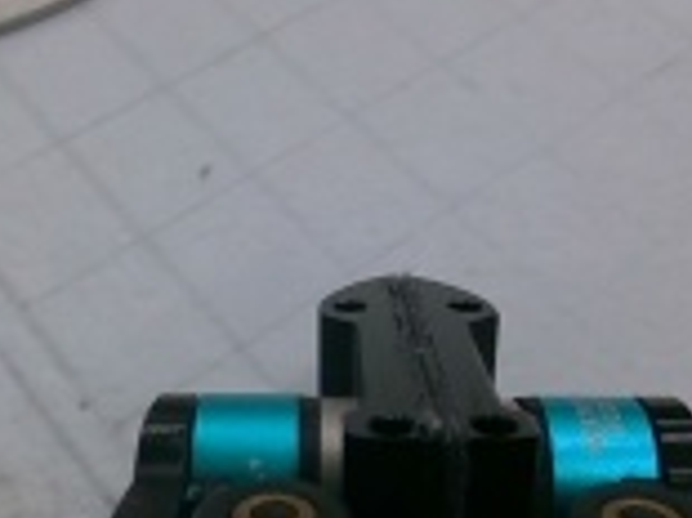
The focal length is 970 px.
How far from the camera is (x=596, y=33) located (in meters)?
0.168

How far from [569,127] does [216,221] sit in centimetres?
5.7

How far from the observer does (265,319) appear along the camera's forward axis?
128 mm

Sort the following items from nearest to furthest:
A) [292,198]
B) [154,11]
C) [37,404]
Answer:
1. [37,404]
2. [292,198]
3. [154,11]

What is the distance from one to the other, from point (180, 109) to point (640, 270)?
0.073 meters

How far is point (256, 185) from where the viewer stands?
0.143 meters

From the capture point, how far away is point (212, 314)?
128mm

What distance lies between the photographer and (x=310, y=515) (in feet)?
0.218

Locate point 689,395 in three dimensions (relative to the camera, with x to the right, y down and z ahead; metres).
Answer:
(0.043, 0.017, 0.123)

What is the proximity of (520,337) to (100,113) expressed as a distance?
0.238 ft

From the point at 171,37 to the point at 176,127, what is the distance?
0.021 m

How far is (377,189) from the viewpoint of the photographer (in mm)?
143

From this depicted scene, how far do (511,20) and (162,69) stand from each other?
60mm

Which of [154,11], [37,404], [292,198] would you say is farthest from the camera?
[154,11]

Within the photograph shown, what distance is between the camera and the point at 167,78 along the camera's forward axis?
0.156 m

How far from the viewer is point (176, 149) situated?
14.6cm

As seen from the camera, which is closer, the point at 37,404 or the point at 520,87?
the point at 37,404

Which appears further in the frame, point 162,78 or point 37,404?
point 162,78

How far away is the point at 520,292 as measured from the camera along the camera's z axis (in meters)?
0.132

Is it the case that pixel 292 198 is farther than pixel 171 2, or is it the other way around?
pixel 171 2

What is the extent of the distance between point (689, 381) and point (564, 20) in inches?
2.85

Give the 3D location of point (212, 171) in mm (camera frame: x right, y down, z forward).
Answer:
(-20, -13, 144)

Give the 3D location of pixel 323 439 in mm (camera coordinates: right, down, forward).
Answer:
(-2, 15, 80)
